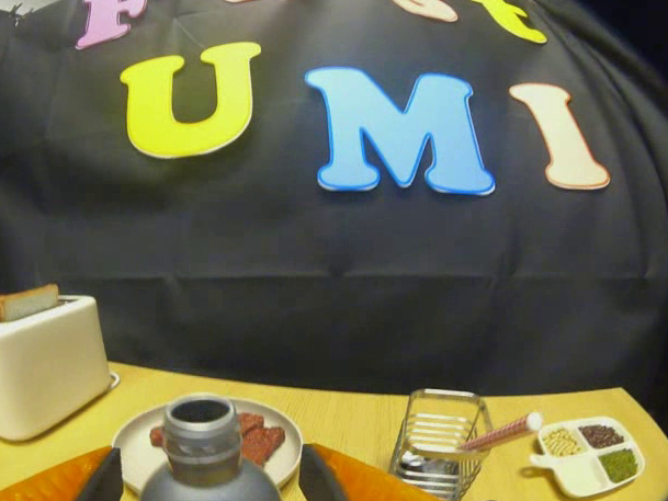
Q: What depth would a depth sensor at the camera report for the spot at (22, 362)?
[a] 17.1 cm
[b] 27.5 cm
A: b
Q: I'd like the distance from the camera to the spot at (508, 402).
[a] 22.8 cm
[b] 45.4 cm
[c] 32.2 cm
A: b
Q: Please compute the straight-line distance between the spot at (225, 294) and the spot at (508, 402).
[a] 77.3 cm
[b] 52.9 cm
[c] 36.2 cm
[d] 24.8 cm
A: b
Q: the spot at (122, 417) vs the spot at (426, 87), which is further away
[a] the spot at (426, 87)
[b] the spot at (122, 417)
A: a
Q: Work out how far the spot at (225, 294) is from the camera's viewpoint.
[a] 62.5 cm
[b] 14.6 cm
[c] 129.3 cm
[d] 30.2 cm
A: a
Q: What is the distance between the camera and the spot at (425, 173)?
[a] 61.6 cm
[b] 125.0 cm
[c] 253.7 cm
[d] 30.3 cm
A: a
